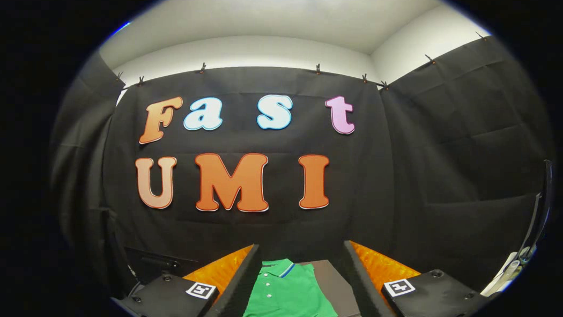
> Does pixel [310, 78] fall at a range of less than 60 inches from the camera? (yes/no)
yes
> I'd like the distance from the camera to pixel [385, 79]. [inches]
The camera is 57.6 inches from pixel [385, 79].
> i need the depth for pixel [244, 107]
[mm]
Depth: 986 millimeters.
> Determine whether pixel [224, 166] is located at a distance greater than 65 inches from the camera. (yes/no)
no
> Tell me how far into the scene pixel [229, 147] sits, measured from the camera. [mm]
Its depth is about 901 millimeters.
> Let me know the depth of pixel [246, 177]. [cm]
Close to 86.3 centimeters.
